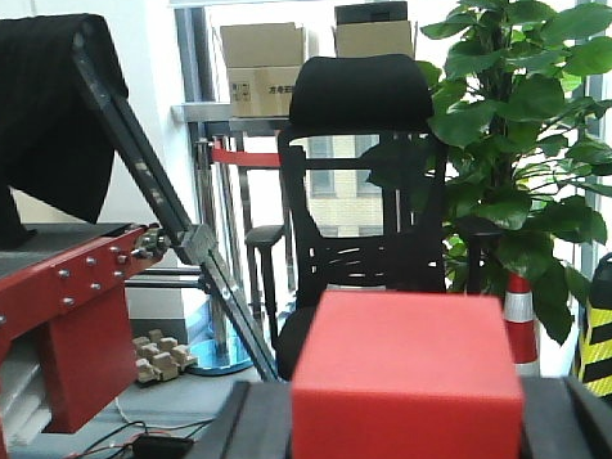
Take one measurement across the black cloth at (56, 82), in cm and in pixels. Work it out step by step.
Real size ~ 38.7 cm
Endpoints: (56, 16), (56, 206)
Apparent size = 206 - 16 = 190 px
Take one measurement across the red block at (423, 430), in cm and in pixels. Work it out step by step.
Real size ~ 3.0 cm
Endpoints: (293, 425), (520, 435)
Apparent size = sqrt((520 - 293)**2 + (435 - 425)**2) = 227 px
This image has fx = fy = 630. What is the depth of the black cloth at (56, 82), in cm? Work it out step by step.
Depth = focal length * real size / apparent size = 630 * 38.7 / 190 = 128.3 cm
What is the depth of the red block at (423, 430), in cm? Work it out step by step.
Depth = focal length * real size / apparent size = 630 * 3.0 / 227 = 8.3 cm
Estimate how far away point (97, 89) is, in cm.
123.3
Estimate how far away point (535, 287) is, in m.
2.011
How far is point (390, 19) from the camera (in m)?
2.102
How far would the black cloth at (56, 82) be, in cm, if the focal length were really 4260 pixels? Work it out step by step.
Depth = focal length * real size / apparent size = 4260 * 38.7 / 190 = 867.7 cm
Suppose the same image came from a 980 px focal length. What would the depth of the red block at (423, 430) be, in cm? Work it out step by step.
Depth = focal length * real size / apparent size = 980 * 3.0 / 227 = 13.0 cm
